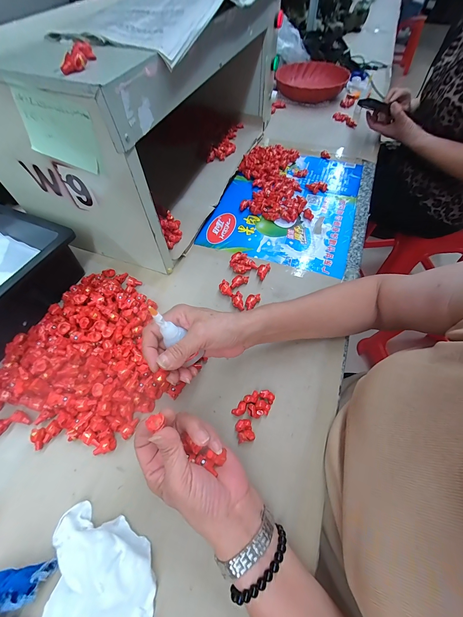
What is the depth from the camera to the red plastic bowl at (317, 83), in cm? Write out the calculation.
Edge pixels: (274, 77), (349, 77)
True size across the line of sight ≈ 27.0 cm
Size in pixels = 349 - 274 = 75 px
Focal length ≈ 250 px
Depth = focal length * true size / size in pixels = 250 * 27.0 / 75 = 90.0 cm
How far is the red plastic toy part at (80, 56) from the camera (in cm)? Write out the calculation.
Edge pixels: (61, 71), (91, 45)
True size across the line of sight ≈ 4.0 cm
Size in pixels = sqrt((91 - 61)^2 + (71 - 45)^2) = 40 px
Depth = focal length * true size / size in pixels = 250 * 4.0 / 40 = 25.0 cm
